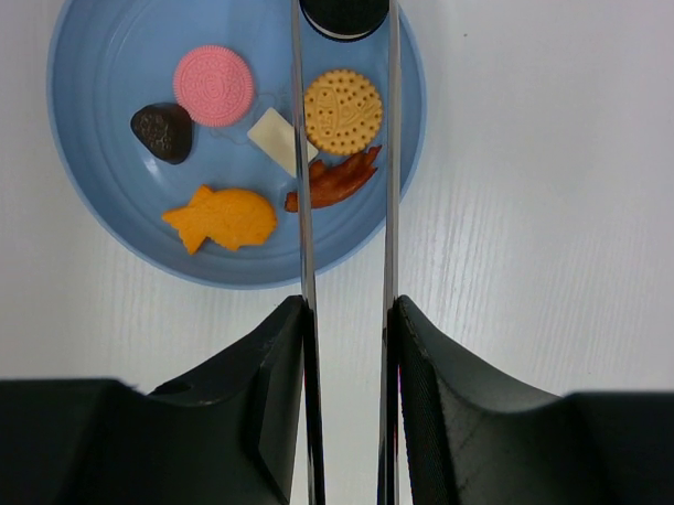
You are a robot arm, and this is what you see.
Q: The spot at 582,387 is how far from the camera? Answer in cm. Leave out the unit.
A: 30.5
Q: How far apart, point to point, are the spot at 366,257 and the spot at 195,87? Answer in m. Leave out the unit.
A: 0.141
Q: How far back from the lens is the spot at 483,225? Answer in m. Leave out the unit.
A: 0.278
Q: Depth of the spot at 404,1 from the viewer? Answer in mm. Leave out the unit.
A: 252
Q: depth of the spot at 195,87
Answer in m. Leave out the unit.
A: 0.241
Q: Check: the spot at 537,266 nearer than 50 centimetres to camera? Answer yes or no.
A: Yes.
